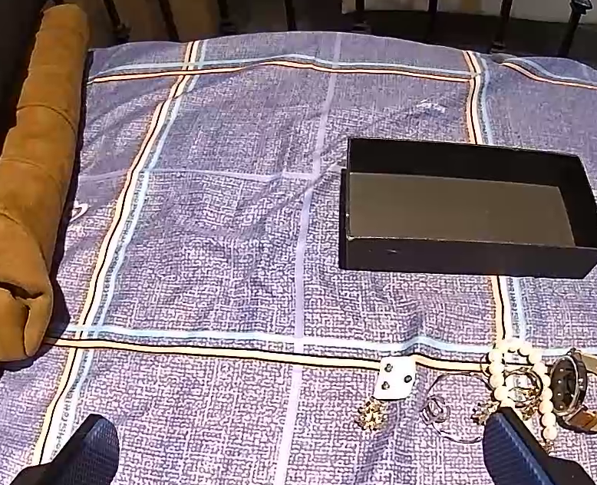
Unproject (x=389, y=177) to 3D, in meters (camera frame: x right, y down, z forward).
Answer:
(0.076, -0.055, 0.387)

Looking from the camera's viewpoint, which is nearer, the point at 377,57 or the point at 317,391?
the point at 317,391

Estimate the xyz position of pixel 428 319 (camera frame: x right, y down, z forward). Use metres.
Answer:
(0.089, 0.052, 0.309)

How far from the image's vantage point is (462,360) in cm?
29.9

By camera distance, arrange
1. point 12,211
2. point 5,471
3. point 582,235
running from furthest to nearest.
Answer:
1. point 582,235
2. point 12,211
3. point 5,471

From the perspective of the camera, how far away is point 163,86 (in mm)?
478

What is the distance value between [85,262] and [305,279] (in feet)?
0.592

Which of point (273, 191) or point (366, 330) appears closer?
point (366, 330)

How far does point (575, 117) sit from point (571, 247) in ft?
0.678

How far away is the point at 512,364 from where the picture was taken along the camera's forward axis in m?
0.295

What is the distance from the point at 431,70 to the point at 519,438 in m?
0.451

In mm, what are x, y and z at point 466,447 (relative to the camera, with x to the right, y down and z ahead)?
(105, 126, 261)

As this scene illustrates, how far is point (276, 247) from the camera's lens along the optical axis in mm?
347

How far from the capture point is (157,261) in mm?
355

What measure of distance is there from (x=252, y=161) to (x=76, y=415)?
251mm

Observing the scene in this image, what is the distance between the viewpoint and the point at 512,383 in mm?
288

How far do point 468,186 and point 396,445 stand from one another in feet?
0.735

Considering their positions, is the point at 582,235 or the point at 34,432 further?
the point at 582,235

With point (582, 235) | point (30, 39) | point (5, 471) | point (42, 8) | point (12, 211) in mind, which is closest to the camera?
point (5, 471)

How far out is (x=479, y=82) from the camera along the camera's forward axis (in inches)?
16.89

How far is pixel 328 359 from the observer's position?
0.992 feet

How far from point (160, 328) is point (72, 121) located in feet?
0.760

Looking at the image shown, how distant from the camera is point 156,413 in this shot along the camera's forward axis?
0.924 ft
